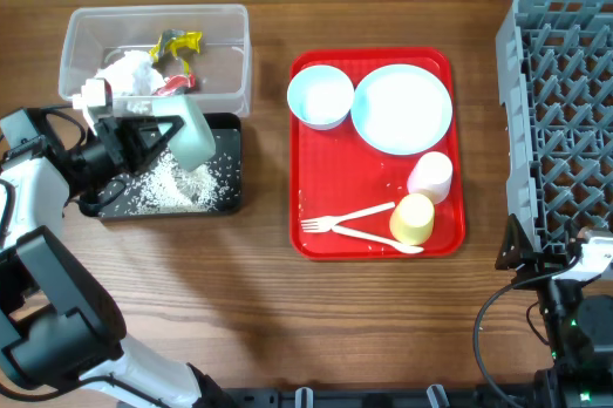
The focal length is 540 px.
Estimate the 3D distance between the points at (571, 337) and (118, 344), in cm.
49.7
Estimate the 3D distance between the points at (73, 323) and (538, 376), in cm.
57.3
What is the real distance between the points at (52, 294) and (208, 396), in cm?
29.9
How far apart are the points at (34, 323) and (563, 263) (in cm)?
60.6
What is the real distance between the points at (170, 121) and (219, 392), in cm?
38.1
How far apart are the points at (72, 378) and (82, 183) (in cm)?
29.6
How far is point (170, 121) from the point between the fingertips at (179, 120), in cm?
1.4
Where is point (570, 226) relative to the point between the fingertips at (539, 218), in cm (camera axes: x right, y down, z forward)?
4.7, 1.2, 0.6
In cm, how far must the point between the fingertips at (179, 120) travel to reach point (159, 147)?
5.0
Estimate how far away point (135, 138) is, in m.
0.733
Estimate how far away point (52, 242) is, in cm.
46.3
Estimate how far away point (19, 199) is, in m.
0.536
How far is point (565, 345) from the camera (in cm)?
66.8
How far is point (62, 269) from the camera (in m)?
0.460
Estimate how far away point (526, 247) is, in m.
0.703
